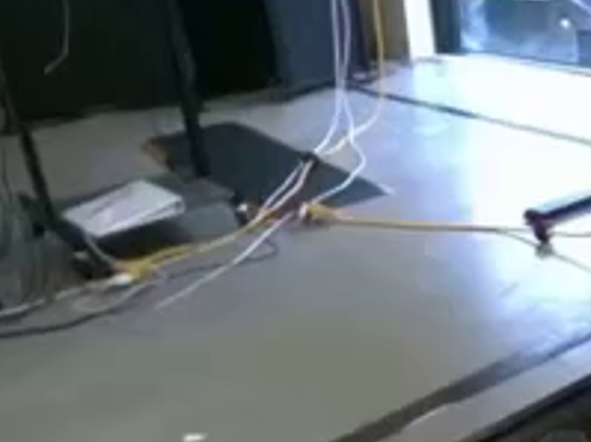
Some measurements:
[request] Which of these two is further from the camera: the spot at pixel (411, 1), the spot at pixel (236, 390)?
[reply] The spot at pixel (411, 1)
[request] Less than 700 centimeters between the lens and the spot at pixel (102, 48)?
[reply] Yes
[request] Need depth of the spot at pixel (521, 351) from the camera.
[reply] 223 centimeters
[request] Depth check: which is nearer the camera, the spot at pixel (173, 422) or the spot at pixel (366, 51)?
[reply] The spot at pixel (173, 422)
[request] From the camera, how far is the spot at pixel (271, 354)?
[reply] 245 centimeters
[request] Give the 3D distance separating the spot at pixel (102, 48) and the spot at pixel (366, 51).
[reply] 184 centimeters
